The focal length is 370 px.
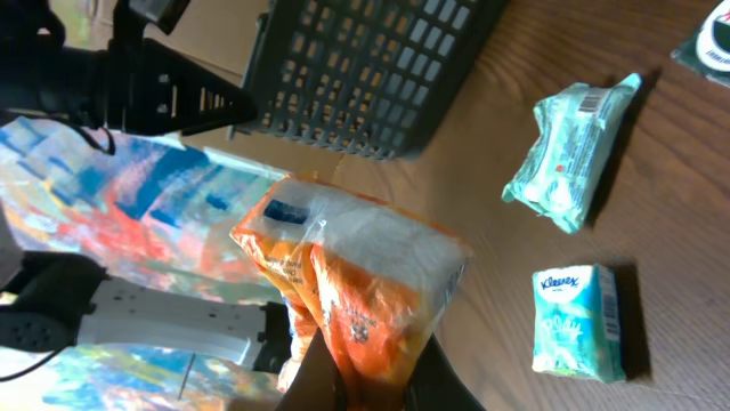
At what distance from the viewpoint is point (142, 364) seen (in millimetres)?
1425

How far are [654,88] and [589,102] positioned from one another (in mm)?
43

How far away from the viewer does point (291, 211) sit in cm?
8.1

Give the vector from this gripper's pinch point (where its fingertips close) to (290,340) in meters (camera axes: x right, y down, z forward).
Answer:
(-0.093, 0.143, 0.386)

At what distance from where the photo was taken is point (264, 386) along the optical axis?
5.296 feet

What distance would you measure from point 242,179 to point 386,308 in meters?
1.006

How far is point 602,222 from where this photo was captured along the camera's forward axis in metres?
0.278

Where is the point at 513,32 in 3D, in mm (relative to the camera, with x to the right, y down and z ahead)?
(185, -208, 446)

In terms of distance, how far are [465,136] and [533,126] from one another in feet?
0.375

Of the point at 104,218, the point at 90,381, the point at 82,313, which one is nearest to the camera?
the point at 82,313

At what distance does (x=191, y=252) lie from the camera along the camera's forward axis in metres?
1.116

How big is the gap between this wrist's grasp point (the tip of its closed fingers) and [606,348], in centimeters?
21.4

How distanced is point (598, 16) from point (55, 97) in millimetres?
460

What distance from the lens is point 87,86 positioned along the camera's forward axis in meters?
0.277

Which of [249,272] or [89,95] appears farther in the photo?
[249,272]

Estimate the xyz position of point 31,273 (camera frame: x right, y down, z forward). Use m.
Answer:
(-0.363, 0.076, 0.403)

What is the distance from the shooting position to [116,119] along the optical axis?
0.886ft

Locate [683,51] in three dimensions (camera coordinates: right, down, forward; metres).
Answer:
(0.206, -0.097, 0.235)

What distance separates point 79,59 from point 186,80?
8.8 cm

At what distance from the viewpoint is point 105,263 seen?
3.537ft

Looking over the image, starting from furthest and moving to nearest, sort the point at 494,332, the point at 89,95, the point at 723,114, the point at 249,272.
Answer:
the point at 249,272
the point at 494,332
the point at 89,95
the point at 723,114

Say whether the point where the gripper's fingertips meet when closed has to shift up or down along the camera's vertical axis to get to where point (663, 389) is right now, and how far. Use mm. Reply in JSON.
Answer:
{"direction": "down", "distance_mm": 75}

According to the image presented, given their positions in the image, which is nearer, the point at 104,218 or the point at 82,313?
the point at 82,313

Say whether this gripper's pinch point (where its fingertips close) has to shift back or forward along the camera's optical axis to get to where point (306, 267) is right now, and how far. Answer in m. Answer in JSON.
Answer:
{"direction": "back", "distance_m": 0.023}

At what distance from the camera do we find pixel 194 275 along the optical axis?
116.8 cm

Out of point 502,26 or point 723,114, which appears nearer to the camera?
point 723,114

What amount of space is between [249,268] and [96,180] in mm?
487
